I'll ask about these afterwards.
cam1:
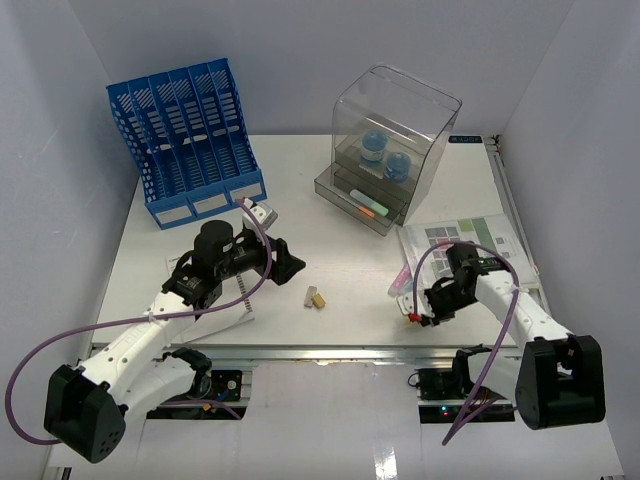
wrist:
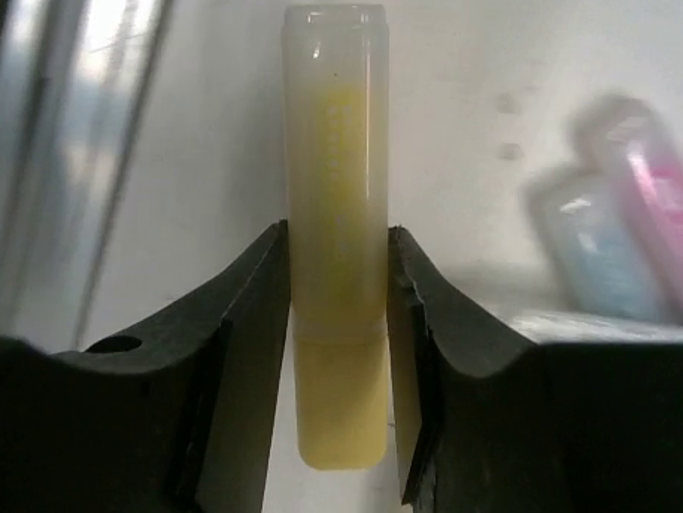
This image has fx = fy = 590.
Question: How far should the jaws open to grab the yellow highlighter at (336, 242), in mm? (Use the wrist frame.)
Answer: 23

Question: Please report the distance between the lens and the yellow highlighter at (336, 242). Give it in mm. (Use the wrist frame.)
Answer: 134

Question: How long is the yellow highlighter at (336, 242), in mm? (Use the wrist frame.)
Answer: 113

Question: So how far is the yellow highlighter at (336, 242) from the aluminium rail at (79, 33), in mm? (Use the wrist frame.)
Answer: 91

